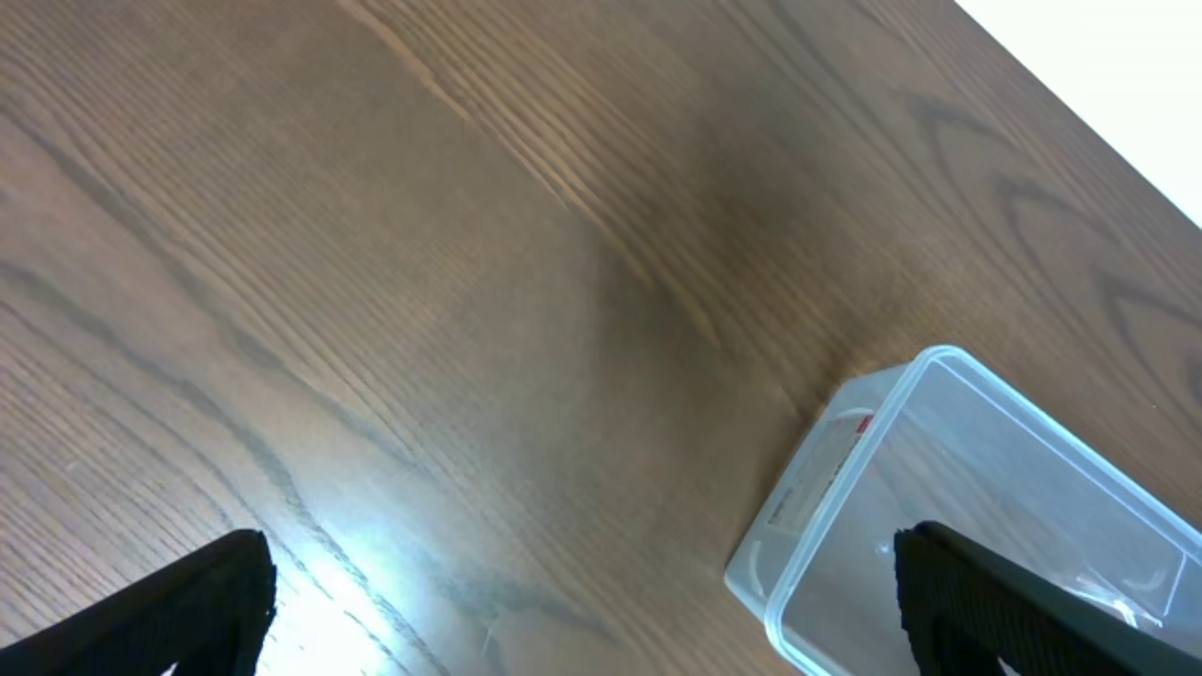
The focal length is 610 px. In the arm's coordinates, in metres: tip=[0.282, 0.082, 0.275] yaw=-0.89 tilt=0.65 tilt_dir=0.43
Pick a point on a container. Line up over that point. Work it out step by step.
Container: pixel (932, 447)
Spot straight below the gripper: (515, 472)
Offset right in the image ~ 0.286 m
Offset up in the image ~ 0.018 m
Image right, in the arm's axes = (cos(yaw), sin(yaw)) = (cos(-0.89), sin(-0.89)) = (0.629, -0.777)
Image up, in the arm's axes = (-sin(yaw), cos(yaw)) = (0.777, 0.629)
Move = offset right * image right + offset up * image up = 0.286 * (0.629, -0.777) + 0.018 * (0.777, 0.629) = (0.194, -0.211) m
New position = tip + move = (0.282, 0.082) + (0.194, -0.211) = (0.476, -0.129) m
Length of the move = sqrt(0.194**2 + (-0.211)**2) = 0.287 m
Lined up to begin with (within 0.02 m)? 0.287 >= 0.02, so no
